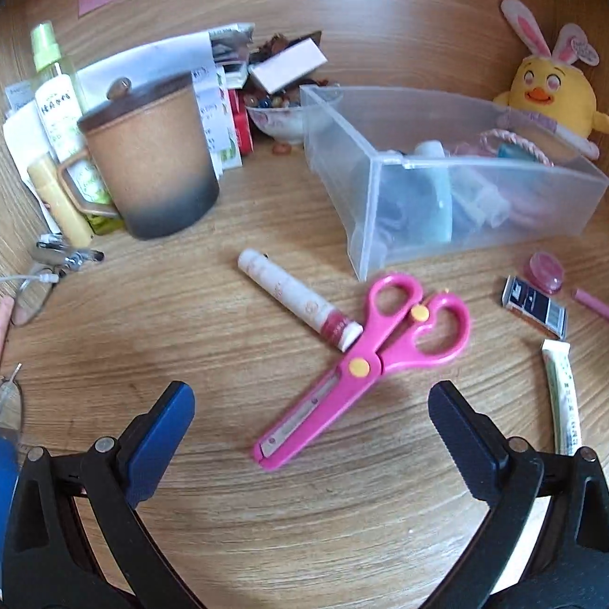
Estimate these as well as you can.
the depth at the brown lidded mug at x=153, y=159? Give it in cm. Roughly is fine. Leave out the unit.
15

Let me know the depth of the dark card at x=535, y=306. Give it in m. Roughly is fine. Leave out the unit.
0.14

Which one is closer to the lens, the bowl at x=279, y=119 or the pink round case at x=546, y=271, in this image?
pink round case

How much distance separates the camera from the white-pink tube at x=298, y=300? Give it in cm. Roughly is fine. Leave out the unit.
15

